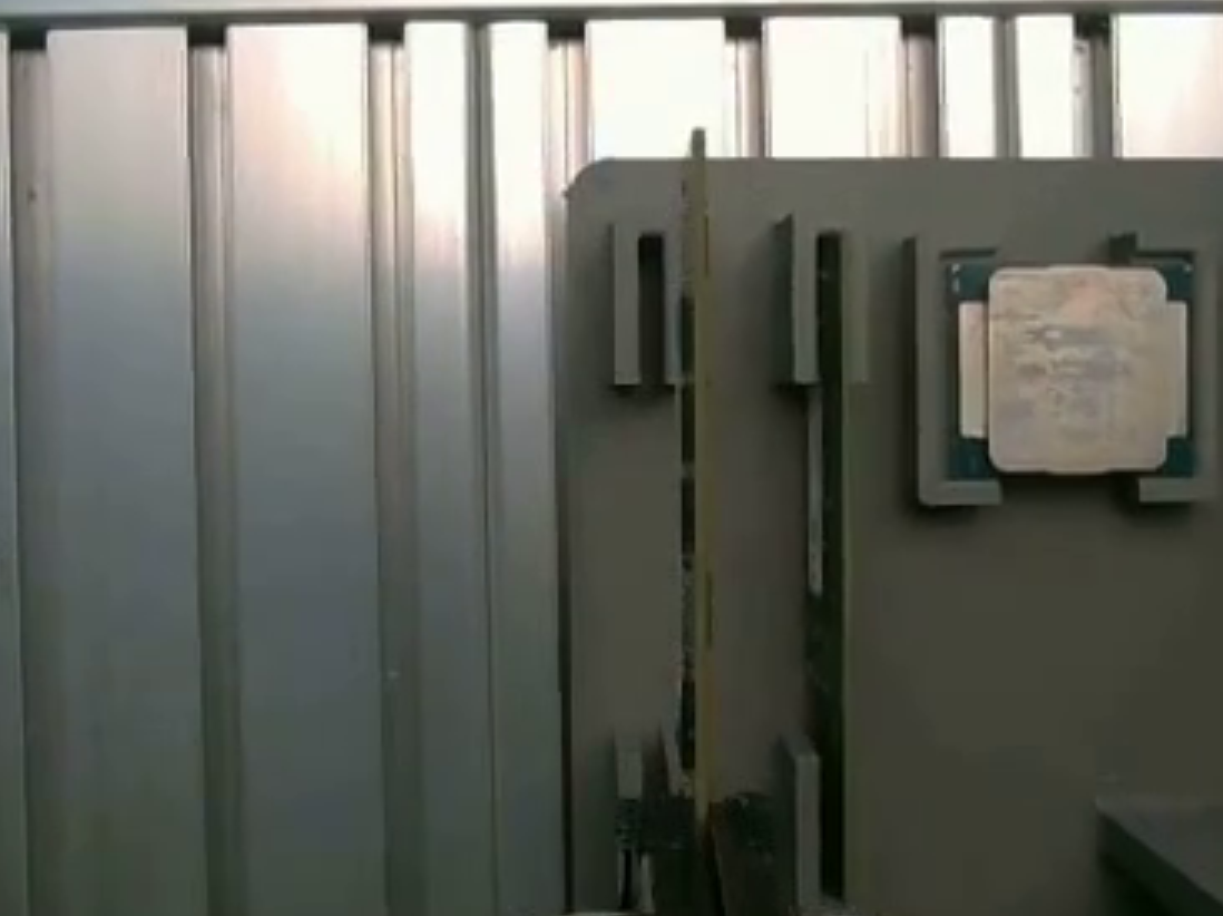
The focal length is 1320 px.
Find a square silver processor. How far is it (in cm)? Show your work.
Location: (1070, 356)
Endpoints: (960, 371), (1184, 371)
Apparent span = 1184 - 960 = 224 px
Physical span ≈ 4.8 cm
Distance = focal length * physical span / apparent span = 1320 * 4.8 / 224 = 28.3 cm
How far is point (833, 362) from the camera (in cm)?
26.4
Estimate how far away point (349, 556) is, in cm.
29.2
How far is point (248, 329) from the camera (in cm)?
29.2
